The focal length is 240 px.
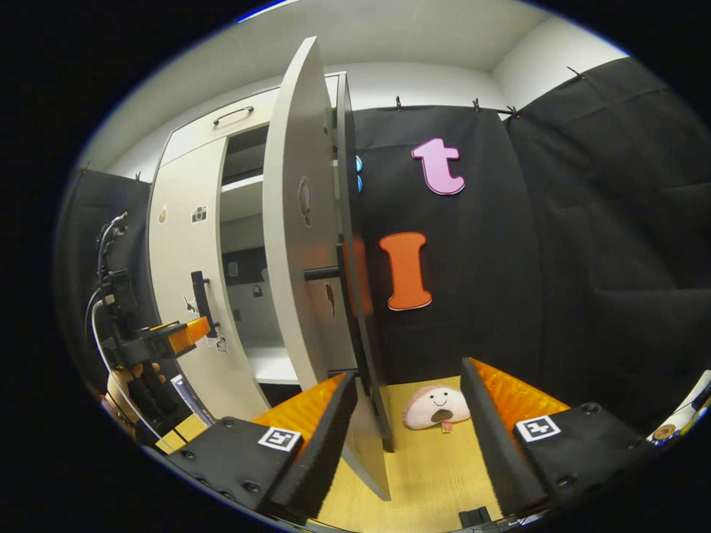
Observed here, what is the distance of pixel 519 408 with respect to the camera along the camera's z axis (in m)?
0.06

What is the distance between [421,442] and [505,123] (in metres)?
0.87

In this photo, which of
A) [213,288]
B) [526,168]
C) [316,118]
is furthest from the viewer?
[526,168]

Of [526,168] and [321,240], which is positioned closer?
[321,240]

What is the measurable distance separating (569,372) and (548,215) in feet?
1.43

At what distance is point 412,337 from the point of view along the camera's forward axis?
47.8 cm

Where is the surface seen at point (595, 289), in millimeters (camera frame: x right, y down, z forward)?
(454, 49, 274)

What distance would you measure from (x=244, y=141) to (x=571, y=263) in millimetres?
645

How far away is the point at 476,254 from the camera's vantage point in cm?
44.7

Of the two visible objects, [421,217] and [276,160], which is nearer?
[276,160]

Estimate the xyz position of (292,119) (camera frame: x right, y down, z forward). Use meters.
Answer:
(-0.038, -0.086, 0.099)

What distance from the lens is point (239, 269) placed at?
441 mm

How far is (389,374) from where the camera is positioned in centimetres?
48.9

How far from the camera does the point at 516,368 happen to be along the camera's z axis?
431 millimetres

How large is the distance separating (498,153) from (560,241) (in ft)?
0.90

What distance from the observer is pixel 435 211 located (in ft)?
1.51

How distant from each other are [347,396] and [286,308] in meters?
0.06

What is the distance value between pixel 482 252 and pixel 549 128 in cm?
38.7

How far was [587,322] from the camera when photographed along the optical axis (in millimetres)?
294

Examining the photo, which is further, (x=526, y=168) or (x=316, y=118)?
(x=526, y=168)

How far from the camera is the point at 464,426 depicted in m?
0.32

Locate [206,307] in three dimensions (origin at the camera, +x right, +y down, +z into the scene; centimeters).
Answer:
(-16.1, 4.6, 21.1)

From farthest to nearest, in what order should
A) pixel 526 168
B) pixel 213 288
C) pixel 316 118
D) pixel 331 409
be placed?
1. pixel 526 168
2. pixel 213 288
3. pixel 316 118
4. pixel 331 409
